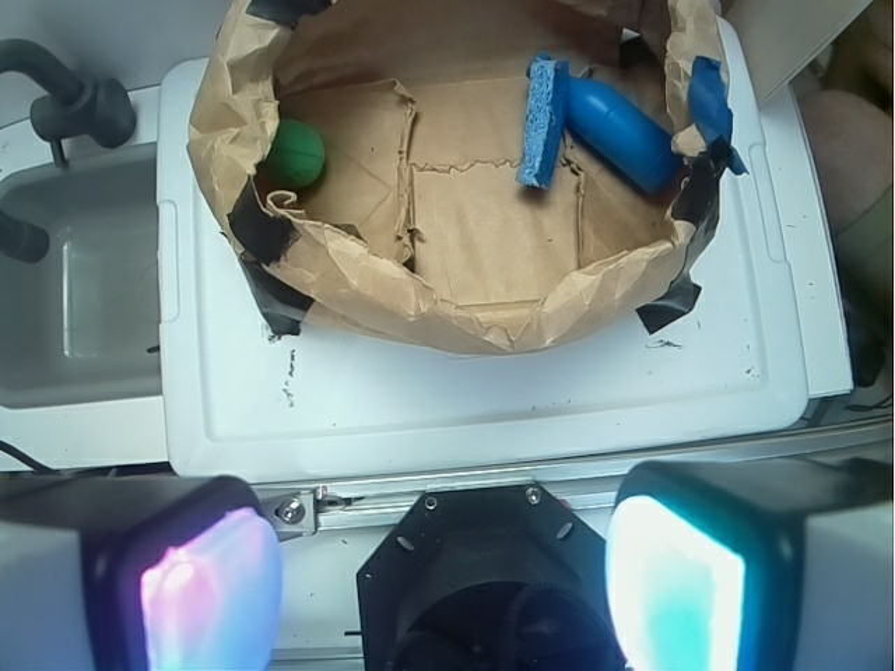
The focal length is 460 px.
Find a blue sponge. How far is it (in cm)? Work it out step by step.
Position in the image: (541, 122)
Endpoints: (536, 188), (551, 58)
Size in pixels = √((551 − 536)² + (188 − 58)²) = 131 px
Actual size ≈ 7.2 cm
Distance from the camera = focal length × actual size ÷ size in pixels = 460 × 7.2 ÷ 131 = 25.3 cm
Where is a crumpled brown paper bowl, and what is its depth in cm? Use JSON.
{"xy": [462, 320], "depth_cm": 15.9}
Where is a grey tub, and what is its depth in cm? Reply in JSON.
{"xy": [70, 280], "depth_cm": 36.0}
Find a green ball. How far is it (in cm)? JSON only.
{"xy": [297, 154], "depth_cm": 26.5}
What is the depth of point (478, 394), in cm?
28.2
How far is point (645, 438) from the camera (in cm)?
27.6
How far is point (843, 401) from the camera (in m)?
0.280
